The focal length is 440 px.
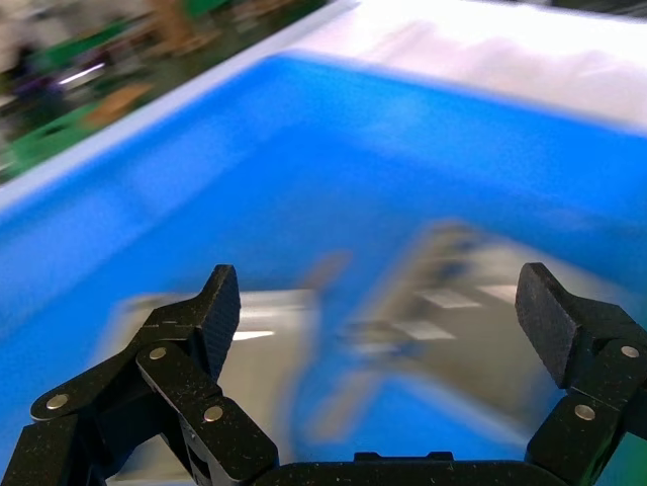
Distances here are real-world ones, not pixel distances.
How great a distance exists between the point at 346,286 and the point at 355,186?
11.4 centimetres

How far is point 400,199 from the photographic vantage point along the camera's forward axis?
1.244 ft

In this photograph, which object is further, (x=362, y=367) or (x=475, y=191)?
(x=475, y=191)

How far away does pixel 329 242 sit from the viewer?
356 millimetres

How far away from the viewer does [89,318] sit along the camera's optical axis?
33.8 centimetres

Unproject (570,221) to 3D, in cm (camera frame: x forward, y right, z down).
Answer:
(32.9, 19.1, -1.7)

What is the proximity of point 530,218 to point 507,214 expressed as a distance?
0.056ft

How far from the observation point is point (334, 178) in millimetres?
413

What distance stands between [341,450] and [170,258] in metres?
0.21

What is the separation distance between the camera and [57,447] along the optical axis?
0.08 m

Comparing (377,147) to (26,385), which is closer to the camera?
(26,385)

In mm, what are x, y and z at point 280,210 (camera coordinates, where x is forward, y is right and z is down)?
(393, -37, -29)

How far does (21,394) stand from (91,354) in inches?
1.85

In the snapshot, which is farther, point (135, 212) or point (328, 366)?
point (135, 212)

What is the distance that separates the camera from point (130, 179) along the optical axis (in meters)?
0.37

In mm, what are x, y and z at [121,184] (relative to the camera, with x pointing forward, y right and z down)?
(366, -164, -47)

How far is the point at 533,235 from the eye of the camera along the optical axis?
326 mm

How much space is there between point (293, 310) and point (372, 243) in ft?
0.28

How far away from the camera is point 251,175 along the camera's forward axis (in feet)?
1.42

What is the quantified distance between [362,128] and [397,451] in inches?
11.82

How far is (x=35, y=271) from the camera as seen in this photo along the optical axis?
33.9 centimetres
